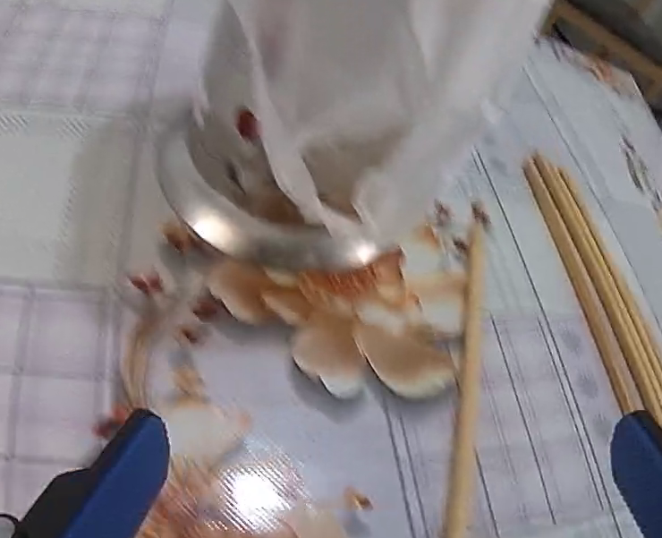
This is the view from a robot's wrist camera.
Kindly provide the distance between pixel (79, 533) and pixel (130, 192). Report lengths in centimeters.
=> 17.3
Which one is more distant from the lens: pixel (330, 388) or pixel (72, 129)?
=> pixel (72, 129)
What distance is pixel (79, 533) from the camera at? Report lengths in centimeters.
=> 7.2
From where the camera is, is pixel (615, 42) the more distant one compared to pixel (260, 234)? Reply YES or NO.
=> YES
